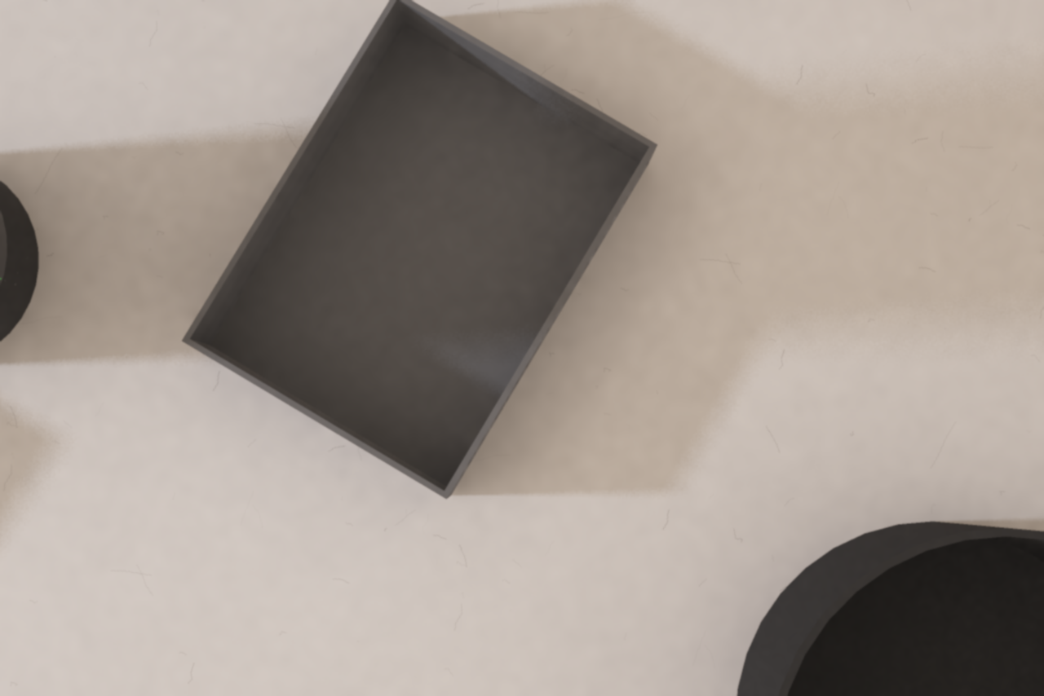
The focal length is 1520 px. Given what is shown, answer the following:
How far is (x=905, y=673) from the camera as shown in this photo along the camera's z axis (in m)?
0.62

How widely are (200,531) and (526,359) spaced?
0.16m

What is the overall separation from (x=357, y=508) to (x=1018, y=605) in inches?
10.78

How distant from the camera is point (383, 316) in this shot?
2.071 feet

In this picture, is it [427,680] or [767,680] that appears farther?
[427,680]

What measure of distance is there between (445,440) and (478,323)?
50 millimetres

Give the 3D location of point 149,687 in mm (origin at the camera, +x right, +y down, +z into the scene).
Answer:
(-153, 139, 625)

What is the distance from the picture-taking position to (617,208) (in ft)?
1.95

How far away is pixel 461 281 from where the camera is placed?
0.63 meters

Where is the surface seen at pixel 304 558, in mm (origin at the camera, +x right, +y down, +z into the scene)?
(-90, 87, 628)

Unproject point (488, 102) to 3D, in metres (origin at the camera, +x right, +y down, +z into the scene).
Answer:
(-0.014, -0.103, 0.637)

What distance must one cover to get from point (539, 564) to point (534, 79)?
0.20m

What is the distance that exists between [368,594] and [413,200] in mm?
164

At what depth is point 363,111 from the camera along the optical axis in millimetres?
636

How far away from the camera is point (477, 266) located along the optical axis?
63.3 centimetres

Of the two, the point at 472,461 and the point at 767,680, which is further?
the point at 472,461

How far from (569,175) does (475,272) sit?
56 mm

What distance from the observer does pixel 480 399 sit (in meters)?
0.63

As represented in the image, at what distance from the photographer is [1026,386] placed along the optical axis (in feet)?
2.08

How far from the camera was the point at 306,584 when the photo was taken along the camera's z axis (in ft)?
2.06
